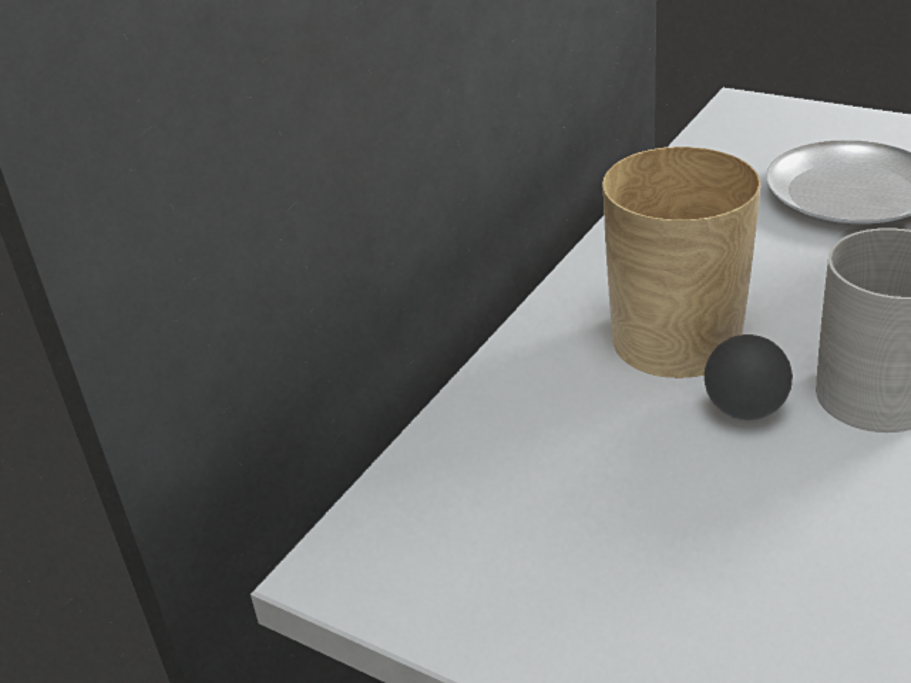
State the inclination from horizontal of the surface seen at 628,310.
87 degrees
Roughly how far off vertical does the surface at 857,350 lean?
1 degree
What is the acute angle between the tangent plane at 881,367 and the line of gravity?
1 degree
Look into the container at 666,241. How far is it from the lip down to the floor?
13 centimeters
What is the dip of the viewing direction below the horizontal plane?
36 degrees
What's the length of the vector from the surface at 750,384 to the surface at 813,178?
35 centimeters
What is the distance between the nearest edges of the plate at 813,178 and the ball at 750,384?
21 centimeters
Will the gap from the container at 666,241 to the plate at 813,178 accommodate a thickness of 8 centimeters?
Yep
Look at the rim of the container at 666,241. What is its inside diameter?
10 centimeters
